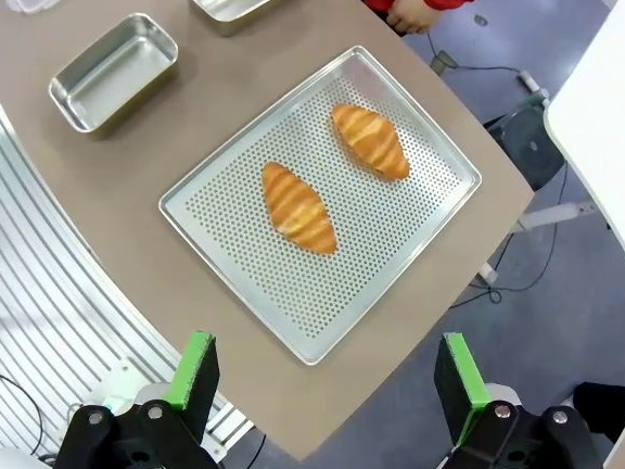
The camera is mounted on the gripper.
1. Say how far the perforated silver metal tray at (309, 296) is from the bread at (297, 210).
It comes to 4.8 in.
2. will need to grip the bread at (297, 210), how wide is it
I'd say 2.7 in.
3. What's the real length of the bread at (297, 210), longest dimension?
Around 5.4 in, longest side.
